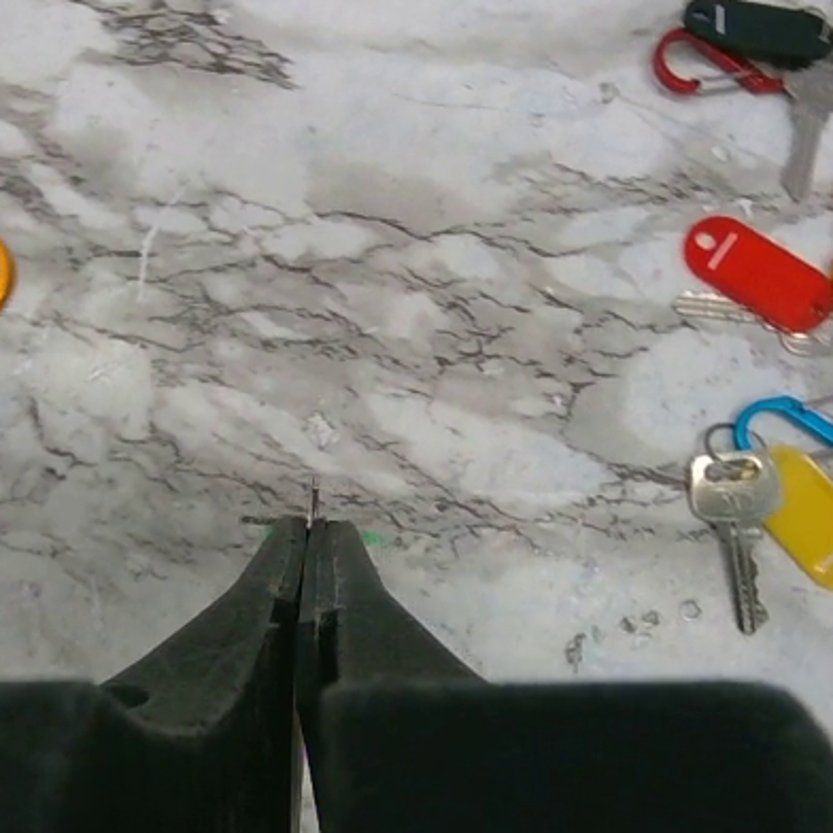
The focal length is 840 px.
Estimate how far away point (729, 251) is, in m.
0.258
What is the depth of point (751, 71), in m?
0.267
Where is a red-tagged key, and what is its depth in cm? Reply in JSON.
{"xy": [732, 256], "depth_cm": 25.8}
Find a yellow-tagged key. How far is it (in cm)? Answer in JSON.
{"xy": [829, 538], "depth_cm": 23.9}
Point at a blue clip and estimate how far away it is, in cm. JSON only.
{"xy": [797, 411], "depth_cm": 24.7}
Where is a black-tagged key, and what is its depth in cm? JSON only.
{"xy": [778, 35], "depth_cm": 26.3}
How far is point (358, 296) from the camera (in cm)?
26.3
